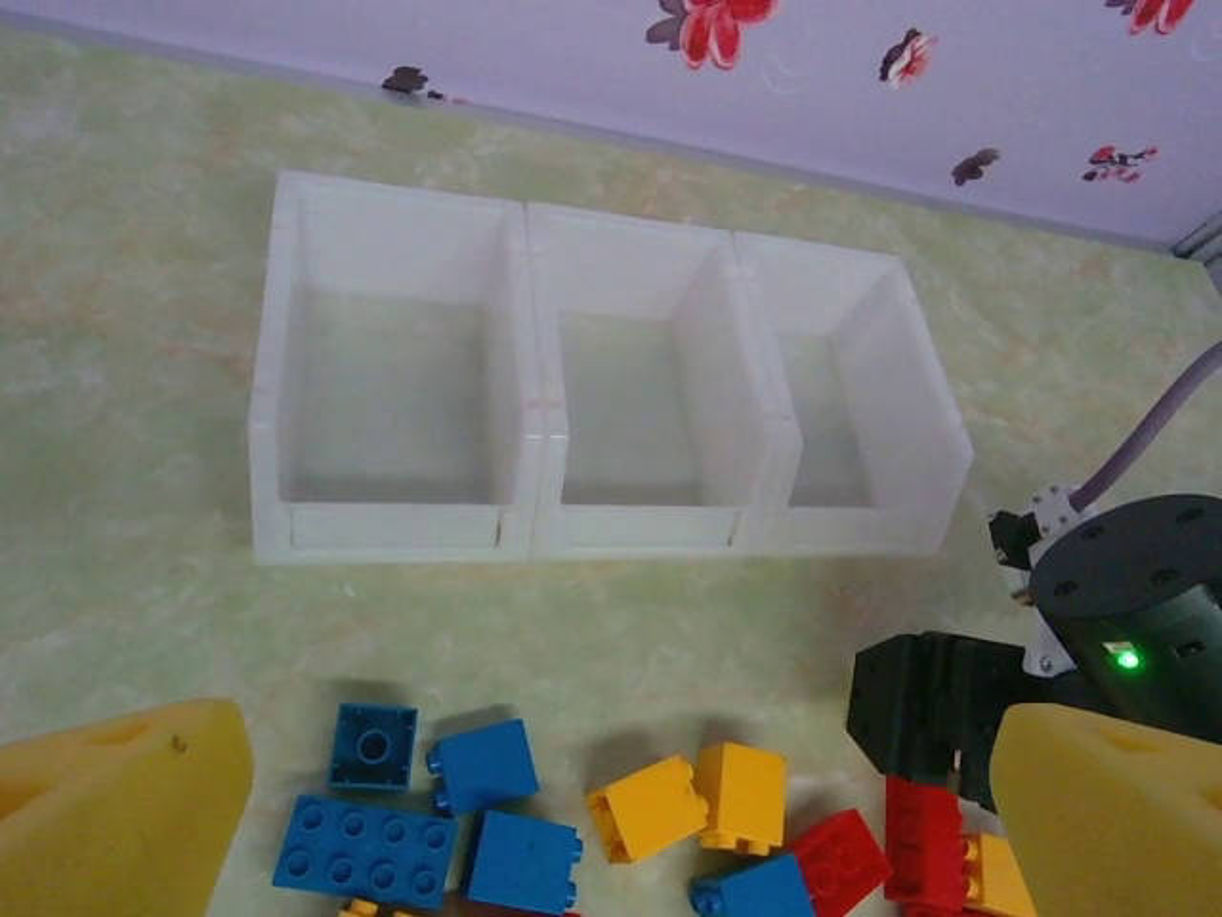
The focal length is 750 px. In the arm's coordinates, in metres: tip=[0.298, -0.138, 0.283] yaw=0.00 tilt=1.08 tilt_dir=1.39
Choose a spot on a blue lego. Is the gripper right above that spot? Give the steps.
Blue lego: pixel (520, 868)
Spot straight below the gripper: (424, 834)
Error right in the image ≈ 0.038 m
Error up in the image ≈ -0.011 m
Image right, in the arm's axes = (cos(yaw), sin(yaw)) = (cos(0.00), sin(0.00)) = (1.000, 0.000)
Image up, in the arm's axes = (-sin(yaw), cos(yaw)) = (0.000, 1.000)
Move = error right × image right + error up × image up = 0.038 × (1.000, 0.000) + (-0.011) × (0.000, 1.000) = (0.038, -0.011) m
Goal = tip + move = (0.298, -0.138) + (0.038, -0.011) = (0.336, -0.149) m
Length of the move = √(0.038² + (-0.011)²) = 0.040 m
Lined up (within 0.02 m)? 0.040 ≥ 0.02, so no
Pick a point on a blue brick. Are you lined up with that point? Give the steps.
Blue brick: pixel (354, 851)
Spot straight below the gripper: (424, 834)
Error right in the image ≈ -0.026 m
Error up in the image ≈ -0.007 m
Image right, in the arm's axes = (cos(yaw), sin(yaw)) = (cos(0.00), sin(0.00)) = (1.000, 0.000)
Image up, in the arm's axes = (-sin(yaw), cos(yaw)) = (0.000, 1.000)
Move = error right × image right + error up × image up = -0.026 × (1.000, 0.000) + (-0.007) × (0.000, 1.000) = (-0.026, -0.007) m
Goal = tip + move = (0.298, -0.138) + (-0.026, -0.007) = (0.272, -0.145) m
Length of the move = √((-0.026)² + (-0.007)²) = 0.027 m
Lined up (within 0.02 m)? 0.027 ≥ 0.02, so no
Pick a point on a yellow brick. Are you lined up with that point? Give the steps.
Yellow brick: pixel (646, 810)
Spot straight below the gripper: (424, 834)
Error right in the image ≈ 0.091 m
Error up in the image ≈ 0.012 m
Image right, in the arm's axes = (cos(yaw), sin(yaw)) = (cos(0.00), sin(0.00)) = (1.000, 0.000)
Image up, in the arm's axes = (-sin(yaw), cos(yaw)) = (0.000, 1.000)
Move = error right × image right + error up × image up = 0.091 × (1.000, 0.000) + 0.012 × (0.000, 1.000) = (0.091, 0.012) m
Goal = tip + move = (0.298, -0.138) + (0.091, 0.012) = (0.389, -0.126) m
Length of the move = √(0.091² + 0.012²) = 0.092 m
Lined up (within 0.02 m)? 0.092 ≥ 0.02, so no
